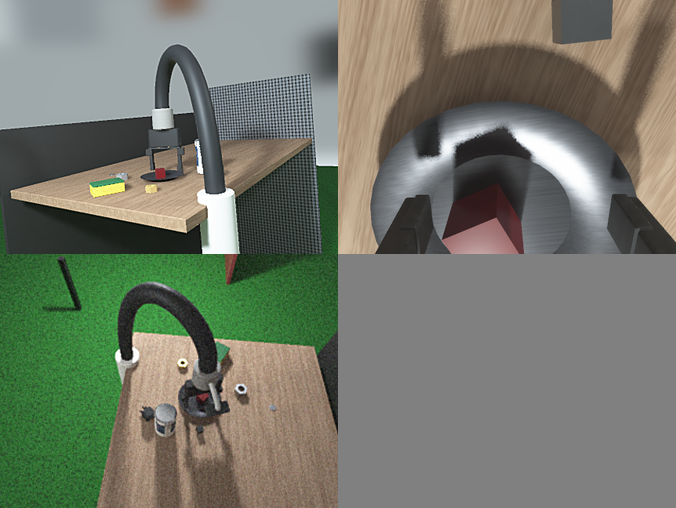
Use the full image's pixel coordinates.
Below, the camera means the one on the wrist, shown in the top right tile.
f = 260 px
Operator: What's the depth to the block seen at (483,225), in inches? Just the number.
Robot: 5.0
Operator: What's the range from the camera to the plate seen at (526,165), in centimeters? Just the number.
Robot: 15.0
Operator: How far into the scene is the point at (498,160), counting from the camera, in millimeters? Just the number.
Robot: 149
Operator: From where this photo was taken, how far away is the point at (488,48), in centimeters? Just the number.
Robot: 13.2
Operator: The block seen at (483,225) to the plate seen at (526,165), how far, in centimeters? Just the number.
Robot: 4.1
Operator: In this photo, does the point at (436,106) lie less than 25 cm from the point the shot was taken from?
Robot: Yes.
